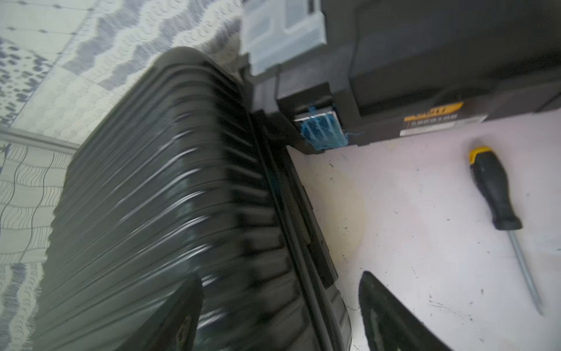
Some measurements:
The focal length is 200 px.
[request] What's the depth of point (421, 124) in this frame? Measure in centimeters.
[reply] 23.6
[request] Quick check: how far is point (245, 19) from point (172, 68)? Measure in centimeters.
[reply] 10.0
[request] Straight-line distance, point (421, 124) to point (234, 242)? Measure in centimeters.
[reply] 24.6
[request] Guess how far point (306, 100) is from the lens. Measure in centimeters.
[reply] 19.4
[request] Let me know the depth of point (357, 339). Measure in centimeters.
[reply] 26.3
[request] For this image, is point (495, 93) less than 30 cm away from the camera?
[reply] yes
